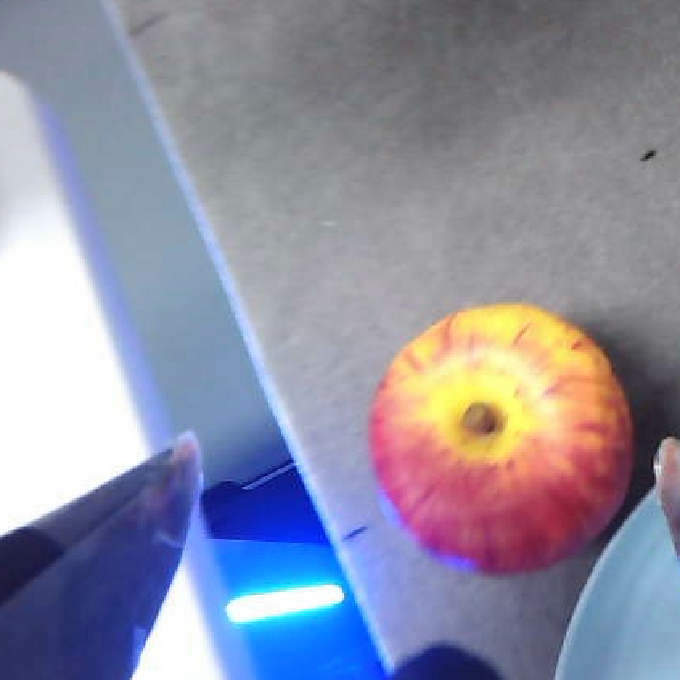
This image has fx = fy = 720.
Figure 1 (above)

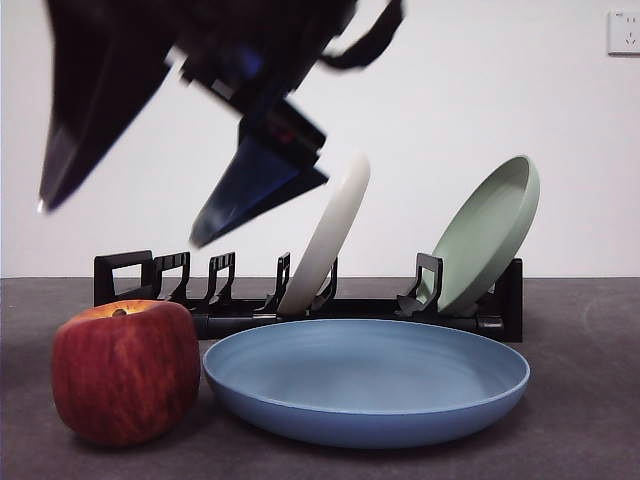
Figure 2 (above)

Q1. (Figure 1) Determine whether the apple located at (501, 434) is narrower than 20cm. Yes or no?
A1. yes

